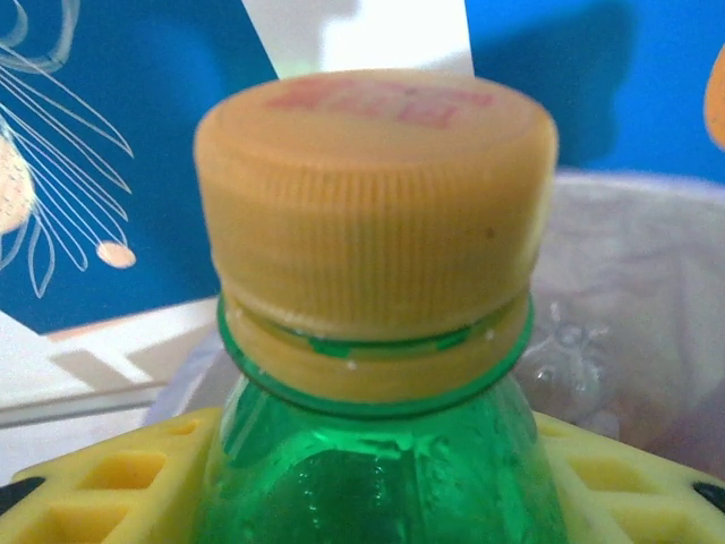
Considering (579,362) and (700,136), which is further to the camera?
(700,136)

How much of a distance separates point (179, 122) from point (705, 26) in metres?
0.342

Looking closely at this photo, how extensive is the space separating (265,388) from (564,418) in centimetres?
21.1

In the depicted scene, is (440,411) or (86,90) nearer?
(440,411)

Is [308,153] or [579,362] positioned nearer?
[308,153]

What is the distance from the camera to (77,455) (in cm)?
7.1

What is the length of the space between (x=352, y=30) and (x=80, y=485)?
27.3 cm

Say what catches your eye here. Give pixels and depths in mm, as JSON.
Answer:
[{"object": "green yellow-capped plastic bottle", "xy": [374, 452], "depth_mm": 60}]

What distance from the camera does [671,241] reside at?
182mm

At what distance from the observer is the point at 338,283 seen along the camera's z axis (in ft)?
0.175

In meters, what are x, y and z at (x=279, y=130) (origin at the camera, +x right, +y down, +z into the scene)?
(-0.011, -0.019, 0.059)

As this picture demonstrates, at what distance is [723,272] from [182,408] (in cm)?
22.1

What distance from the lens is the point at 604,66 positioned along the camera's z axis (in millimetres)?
282

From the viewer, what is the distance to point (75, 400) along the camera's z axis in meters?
0.641

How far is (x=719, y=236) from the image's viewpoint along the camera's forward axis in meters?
0.166

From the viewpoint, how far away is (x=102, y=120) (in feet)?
1.037

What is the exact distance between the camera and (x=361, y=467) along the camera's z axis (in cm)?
6.0

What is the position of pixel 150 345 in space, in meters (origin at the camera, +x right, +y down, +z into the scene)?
(-0.259, 0.090, 0.547)
